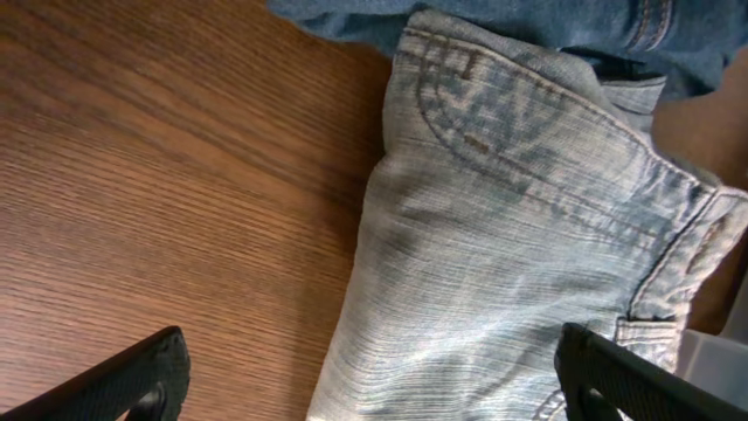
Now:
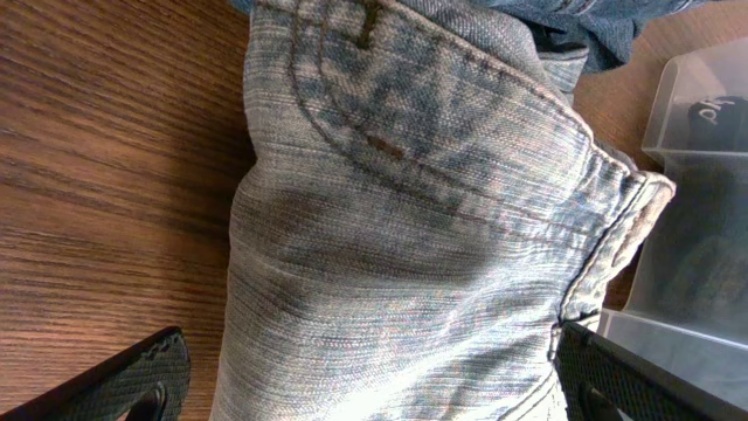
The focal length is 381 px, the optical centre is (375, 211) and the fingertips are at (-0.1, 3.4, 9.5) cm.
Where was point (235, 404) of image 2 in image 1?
[358, 313]
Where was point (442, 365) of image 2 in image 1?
[512, 329]
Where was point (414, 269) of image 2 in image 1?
[491, 232]
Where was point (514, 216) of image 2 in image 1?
[574, 203]
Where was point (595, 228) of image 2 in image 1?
[664, 232]
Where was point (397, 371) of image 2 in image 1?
[474, 315]
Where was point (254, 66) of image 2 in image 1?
[393, 89]
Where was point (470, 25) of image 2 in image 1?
[541, 63]
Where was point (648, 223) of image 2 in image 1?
[728, 237]
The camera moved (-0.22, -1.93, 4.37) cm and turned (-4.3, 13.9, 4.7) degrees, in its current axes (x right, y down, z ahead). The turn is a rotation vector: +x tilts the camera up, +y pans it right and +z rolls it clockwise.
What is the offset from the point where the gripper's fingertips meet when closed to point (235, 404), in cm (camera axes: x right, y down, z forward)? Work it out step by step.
Same point in image 1: (358, 313)
Lens distortion: small
With the camera's turn undone = (358, 313) rotated by (4.3, -13.9, -4.7) degrees = (271, 291)
Parallax in y = 291 − 404 = -113 px
Pixels from centre = 291 − 211 = 80 px
Depth = (focal length × move down − pixels from centre × move ahead) / parallax = (381 × (-1.93) − 80 × 4.37) / (-113) = (-735.33 − 349.6) / (-113) = -1084.93 / (-113) = 9.6 cm
Right of the camera = (x − centre x) × depth / focal length = (235 − 375) × 9.6 / 381 = -3.5 cm
Down from the camera = (y − centre y) × depth / focal length = (404 − 211) × 9.6 / 381 = 4.9 cm
Offset = (right, down, depth) − fingertips = (-3.5, 4.9, 9.6) − (-0.1, 3.4, 9.5) = (-3.4, 1.5, 0.1) cm
Would the fingertips close on that exact spot? maybe
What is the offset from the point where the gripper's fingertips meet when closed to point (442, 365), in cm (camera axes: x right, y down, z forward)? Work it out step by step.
Same point in image 1: (512, 329)
Lens distortion: small
With the camera's turn undone = (512, 329) rotated by (4.3, -13.9, -4.7) degrees = (420, 286)
Parallax in y = 286 − 365 = -79 px
Pixels from centre = 286 − 211 = 75 px
Depth = (focal length × move down − pixels from centre × move ahead) / parallax = (381 × (-1.93) − 75 × 4.37) / (-79) = (-735.33 − 327.75) / (-79) = -1063.08 / (-79) = 13.5 cm
Right of the camera = (x − centre x) × depth / focal length = (442 − 375) × 13.5 / 381 = 2.4 cm
Down from the camera = (y − centre y) × depth / focal length = (365 − 211) × 13.5 / 381 = 5.5 cm
Offset = (right, down, depth) − fingertips = (2.4, 5.5, 13.5) − (-0.1, 3.4, 9.5) = (2.5, 2.1, 4.0) cm
Would the fingertips close on that exact spot? no
